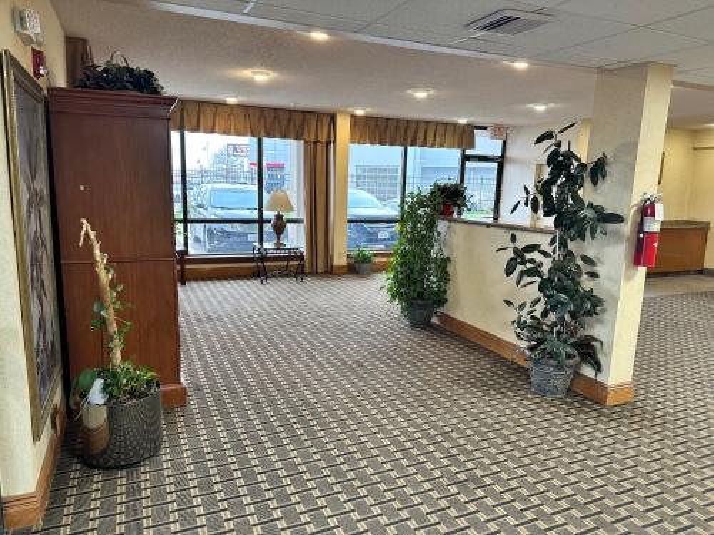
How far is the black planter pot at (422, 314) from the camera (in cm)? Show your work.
Edge pixels: (406, 312), (434, 312)
True size ≈ 30.4 cm
Apparent size = 434 − 406 = 28 px
Focal length ≈ 490 px
Distance from the camera = focal length × true size / apparent size = 490 × 30.4 / 28 = 532.0 cm
